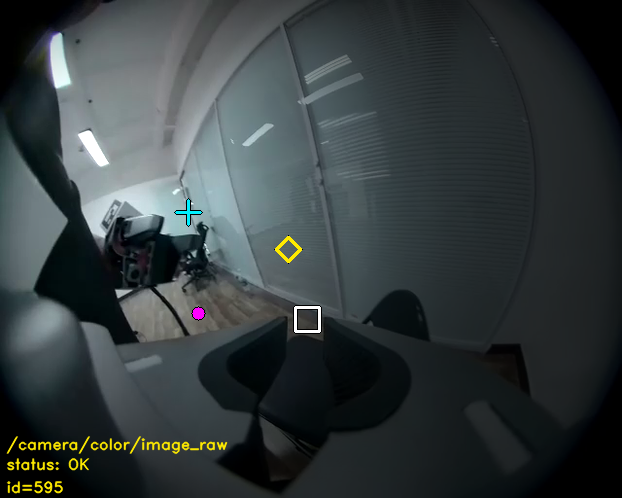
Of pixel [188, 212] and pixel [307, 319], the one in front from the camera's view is pixel [307, 319].
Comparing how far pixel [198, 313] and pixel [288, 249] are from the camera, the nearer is pixel [288, 249].
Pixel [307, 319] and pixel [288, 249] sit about 0.69 m from each other.
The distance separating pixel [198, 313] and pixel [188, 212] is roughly 2.64 m.
